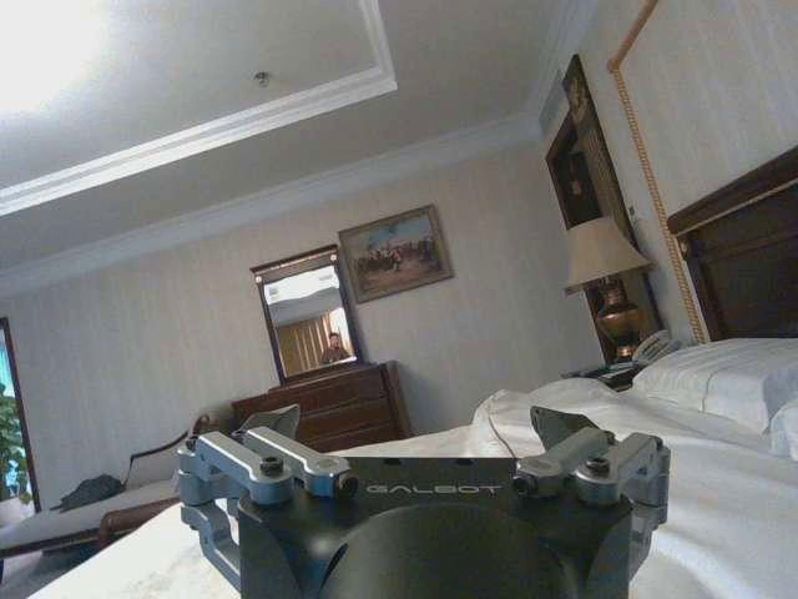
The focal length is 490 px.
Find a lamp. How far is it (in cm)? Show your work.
Pixel: (600, 250)
Opposite edges: (606, 334), (609, 217)
Size in the image = √((609 − 606)² + (334 − 217)²) = 117 px
Real size ≈ 57.8 cm
Depth = focal length × real size ÷ size in the image = 490 × 57.8 ÷ 117 = 242.1 cm
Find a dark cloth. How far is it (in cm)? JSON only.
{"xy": [95, 489], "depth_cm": 368.2}
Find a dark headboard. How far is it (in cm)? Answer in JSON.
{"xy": [738, 233], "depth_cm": 158.5}
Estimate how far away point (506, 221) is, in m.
3.751
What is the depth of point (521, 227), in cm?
373.4
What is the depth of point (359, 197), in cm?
390.2
